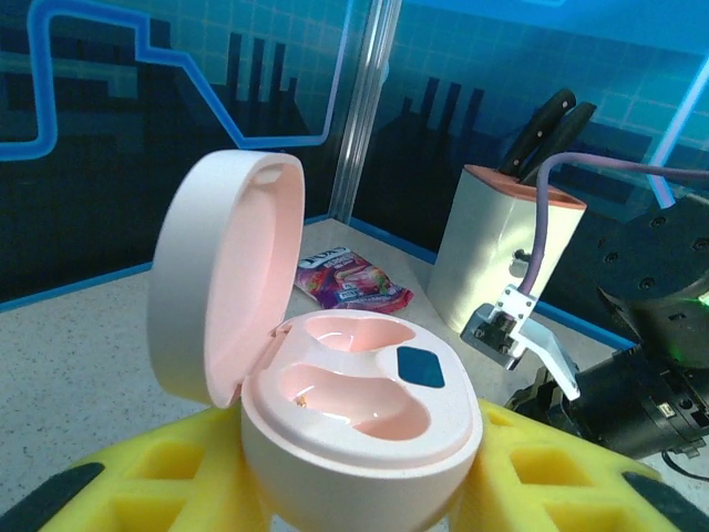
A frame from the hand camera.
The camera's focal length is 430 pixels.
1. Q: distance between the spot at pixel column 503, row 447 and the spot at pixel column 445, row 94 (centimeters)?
78.0 centimeters
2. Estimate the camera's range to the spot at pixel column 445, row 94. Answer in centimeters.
75.9 centimeters
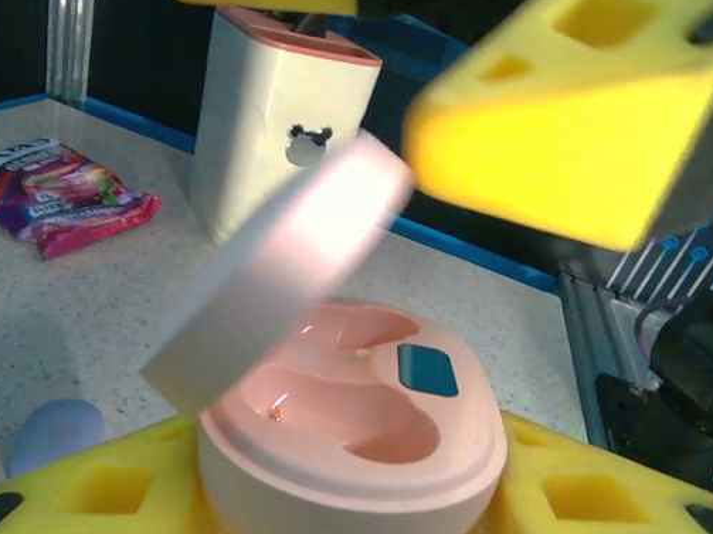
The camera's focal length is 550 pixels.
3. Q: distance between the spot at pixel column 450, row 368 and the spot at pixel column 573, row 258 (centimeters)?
68.4 centimeters
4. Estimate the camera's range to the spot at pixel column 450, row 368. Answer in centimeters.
7.8 centimeters
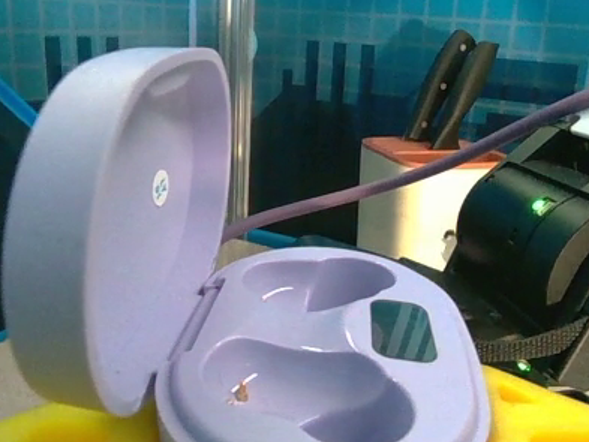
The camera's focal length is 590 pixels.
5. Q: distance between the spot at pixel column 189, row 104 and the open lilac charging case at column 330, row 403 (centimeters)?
4.9 centimeters
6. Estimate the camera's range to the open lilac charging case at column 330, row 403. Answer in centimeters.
7.3 centimeters
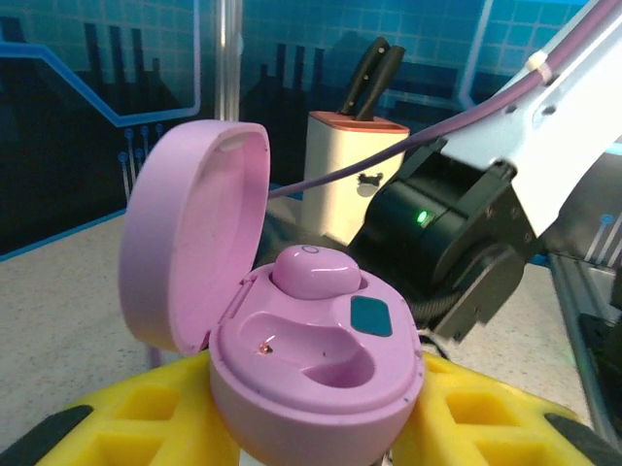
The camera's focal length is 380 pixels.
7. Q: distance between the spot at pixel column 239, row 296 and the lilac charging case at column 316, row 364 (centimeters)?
2.3 centimeters
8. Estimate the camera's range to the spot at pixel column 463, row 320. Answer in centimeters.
17.7 centimeters
